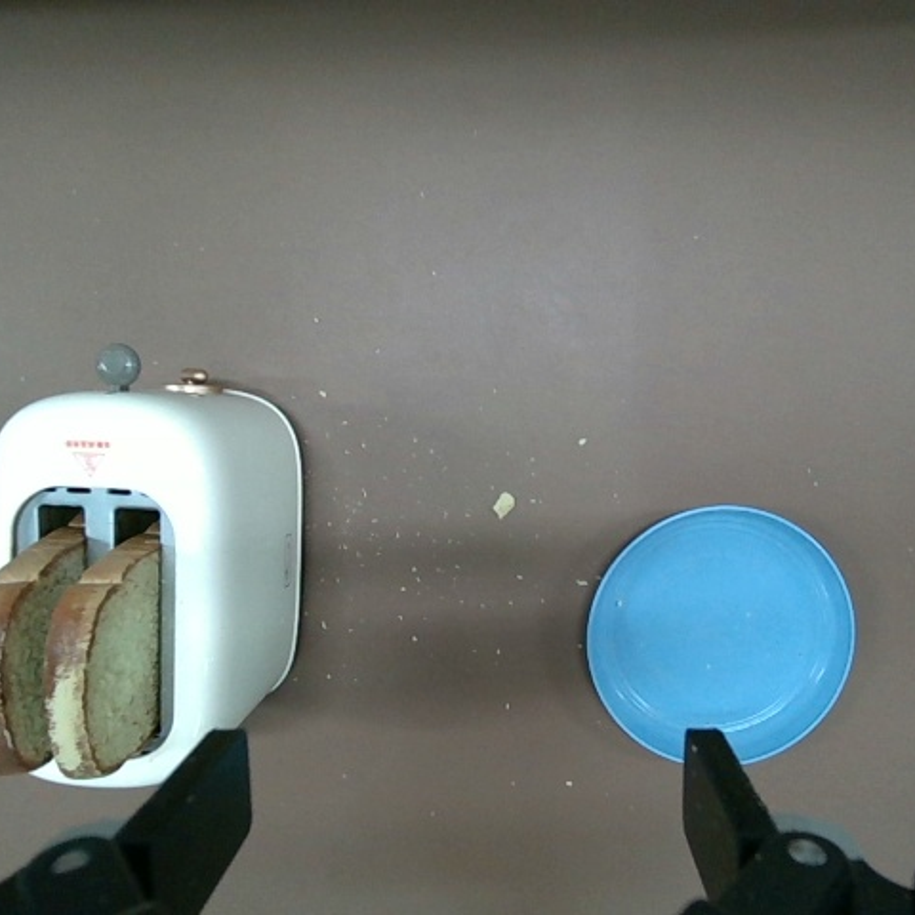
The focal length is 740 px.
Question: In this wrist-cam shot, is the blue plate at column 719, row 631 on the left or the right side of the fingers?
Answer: Going by the photo, right.

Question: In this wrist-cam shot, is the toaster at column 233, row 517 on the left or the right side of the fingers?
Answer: Going by the photo, left.

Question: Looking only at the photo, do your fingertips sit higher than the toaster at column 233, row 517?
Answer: No.

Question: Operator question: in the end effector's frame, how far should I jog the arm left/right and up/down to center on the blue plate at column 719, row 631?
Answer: Move 164 mm to the right and 97 mm down.

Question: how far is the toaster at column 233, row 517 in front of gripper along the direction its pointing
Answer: I'd say 256 mm.

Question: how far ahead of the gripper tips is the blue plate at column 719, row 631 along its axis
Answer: I'd say 386 mm.

